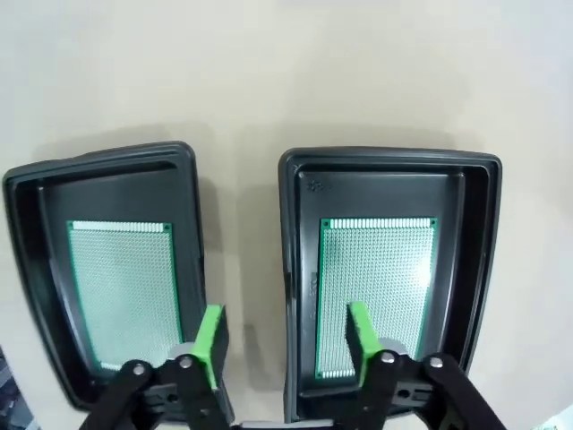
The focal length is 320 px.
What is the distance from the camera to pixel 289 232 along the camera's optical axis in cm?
16.2

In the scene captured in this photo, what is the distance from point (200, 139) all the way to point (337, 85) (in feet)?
0.287

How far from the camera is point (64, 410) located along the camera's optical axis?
224 mm

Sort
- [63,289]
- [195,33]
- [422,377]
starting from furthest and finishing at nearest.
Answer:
1. [63,289]
2. [195,33]
3. [422,377]

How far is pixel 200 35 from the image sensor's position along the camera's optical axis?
0.556 feet

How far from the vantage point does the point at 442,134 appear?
0.191 metres

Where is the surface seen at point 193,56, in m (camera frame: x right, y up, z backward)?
(-0.056, 0.097, -0.172)

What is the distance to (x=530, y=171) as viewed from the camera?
0.201 metres

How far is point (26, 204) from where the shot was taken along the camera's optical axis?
166 mm

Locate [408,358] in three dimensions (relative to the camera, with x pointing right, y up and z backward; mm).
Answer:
(43, -49, -101)

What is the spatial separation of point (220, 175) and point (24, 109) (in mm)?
160

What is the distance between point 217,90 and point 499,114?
196 mm

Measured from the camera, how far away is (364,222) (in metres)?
0.195

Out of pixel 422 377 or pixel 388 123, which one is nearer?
pixel 422 377

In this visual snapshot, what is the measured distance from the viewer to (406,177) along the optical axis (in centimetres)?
18.9

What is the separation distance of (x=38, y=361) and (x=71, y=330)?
0.075 m

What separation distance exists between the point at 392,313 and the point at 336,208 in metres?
0.087

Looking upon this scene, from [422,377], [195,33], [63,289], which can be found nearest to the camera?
[422,377]

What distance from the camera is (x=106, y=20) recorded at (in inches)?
6.34

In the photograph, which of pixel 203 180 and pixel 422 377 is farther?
pixel 203 180

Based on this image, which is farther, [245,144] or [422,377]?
[245,144]

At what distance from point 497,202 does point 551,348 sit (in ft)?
0.747

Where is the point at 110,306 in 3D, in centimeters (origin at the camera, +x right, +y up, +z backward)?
(-12.5, -6.2, -20.1)
